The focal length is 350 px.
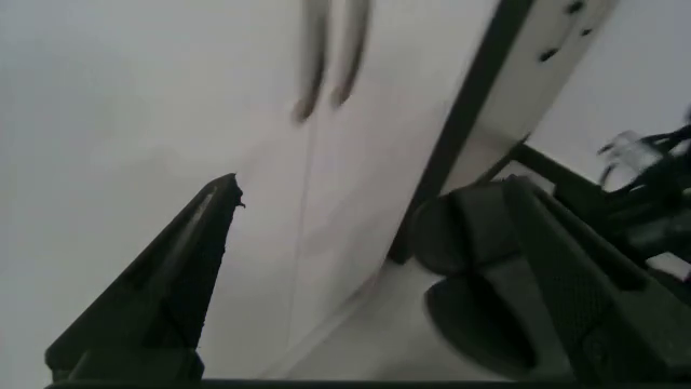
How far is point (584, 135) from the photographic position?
3.332 feet

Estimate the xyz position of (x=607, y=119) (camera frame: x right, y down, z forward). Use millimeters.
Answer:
(726, -224, 957)

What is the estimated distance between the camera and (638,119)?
90.9 cm

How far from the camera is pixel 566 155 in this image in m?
1.075

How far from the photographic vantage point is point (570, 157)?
42.01 inches

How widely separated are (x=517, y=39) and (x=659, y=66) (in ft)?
1.967

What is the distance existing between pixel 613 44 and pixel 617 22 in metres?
0.052

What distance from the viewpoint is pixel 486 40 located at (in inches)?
18.26

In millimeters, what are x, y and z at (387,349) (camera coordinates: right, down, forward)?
(90, 310, 731)

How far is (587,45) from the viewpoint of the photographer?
2.904 feet

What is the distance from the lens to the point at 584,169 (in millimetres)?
1057

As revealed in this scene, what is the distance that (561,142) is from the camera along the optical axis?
3.492ft

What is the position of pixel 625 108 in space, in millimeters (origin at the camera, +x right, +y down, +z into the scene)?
(746, -244, 919)

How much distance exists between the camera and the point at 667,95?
84.9 centimetres
